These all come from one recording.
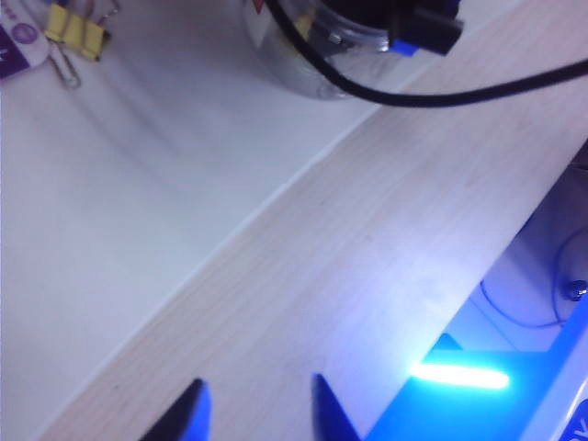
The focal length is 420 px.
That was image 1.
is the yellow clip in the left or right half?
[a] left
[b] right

a

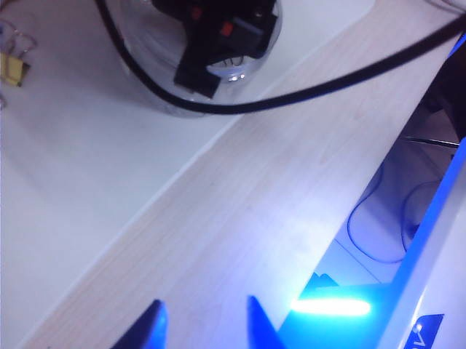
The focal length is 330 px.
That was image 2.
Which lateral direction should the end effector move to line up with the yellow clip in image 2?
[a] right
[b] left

b

